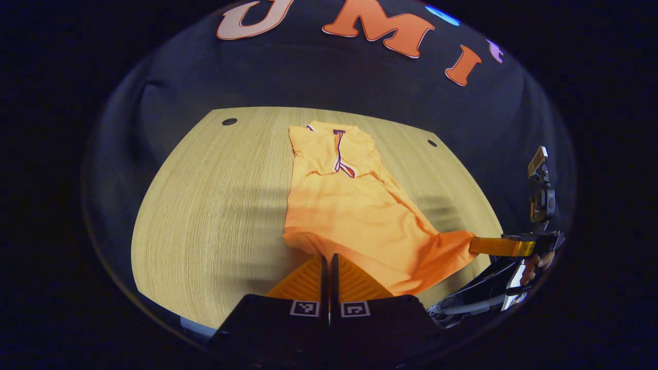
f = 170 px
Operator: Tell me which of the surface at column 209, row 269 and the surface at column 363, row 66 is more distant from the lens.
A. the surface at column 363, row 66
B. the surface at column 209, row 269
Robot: A
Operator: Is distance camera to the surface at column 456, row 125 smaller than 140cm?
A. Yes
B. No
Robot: A
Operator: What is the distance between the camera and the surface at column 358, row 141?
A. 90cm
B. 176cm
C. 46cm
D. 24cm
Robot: C
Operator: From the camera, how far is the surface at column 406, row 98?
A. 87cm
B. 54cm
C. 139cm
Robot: B
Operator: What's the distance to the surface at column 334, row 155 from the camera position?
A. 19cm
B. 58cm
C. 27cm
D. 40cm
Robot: D
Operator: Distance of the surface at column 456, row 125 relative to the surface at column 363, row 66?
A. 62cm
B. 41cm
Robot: A
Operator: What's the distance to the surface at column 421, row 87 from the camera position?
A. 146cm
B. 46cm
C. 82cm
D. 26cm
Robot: B
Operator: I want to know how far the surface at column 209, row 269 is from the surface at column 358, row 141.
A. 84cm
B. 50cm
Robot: B
